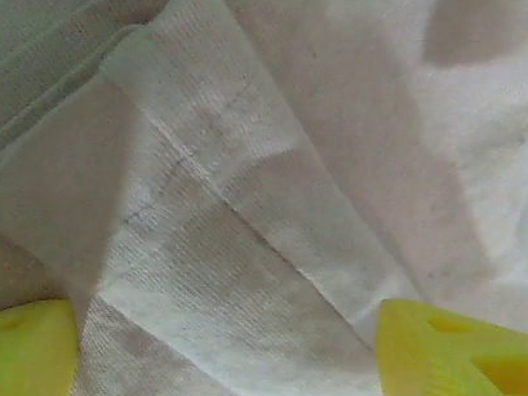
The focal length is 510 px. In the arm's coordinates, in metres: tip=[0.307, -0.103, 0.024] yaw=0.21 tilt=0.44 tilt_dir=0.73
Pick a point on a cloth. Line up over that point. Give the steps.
Cloth: at (275, 35)
Going straight down, the gripper lands at: (207, 303)
Error right in the picture ≈ 0.014 m
Error up in the picture ≈ 0.051 m
Picture right, in the arm's axes = (cos(yaw), sin(yaw)) = (cos(0.21), sin(0.21)) = (0.978, 0.208)
Picture up, in the arm's axes = (-sin(yaw), cos(yaw)) = (-0.208, 0.978)
Move = error right × picture right + error up × picture up = 0.014 × (0.978, 0.208) + 0.051 × (-0.208, 0.978) = (0.003, 0.053) m
Target = tip + move = (0.307, -0.103) + (0.003, 0.053) = (0.310, -0.050) m
Length of the move = √(0.003² + 0.053²) = 0.053 m
Lined up to begin with (within 0.02 m)? 0.053 ≥ 0.02, so no
